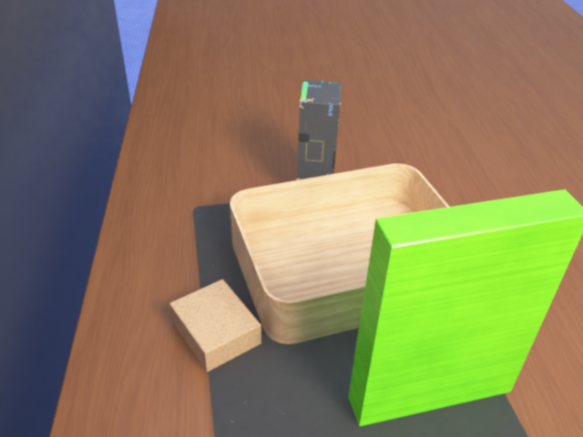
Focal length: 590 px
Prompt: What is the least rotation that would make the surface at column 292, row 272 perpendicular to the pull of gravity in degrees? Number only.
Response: 0

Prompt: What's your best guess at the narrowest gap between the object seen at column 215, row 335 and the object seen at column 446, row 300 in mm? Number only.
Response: 106

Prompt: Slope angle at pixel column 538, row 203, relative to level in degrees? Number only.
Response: 0

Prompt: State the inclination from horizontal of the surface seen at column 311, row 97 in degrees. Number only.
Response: 1

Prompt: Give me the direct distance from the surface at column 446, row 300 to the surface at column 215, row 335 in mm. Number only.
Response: 236

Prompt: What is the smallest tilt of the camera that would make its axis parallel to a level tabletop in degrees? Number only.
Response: 40

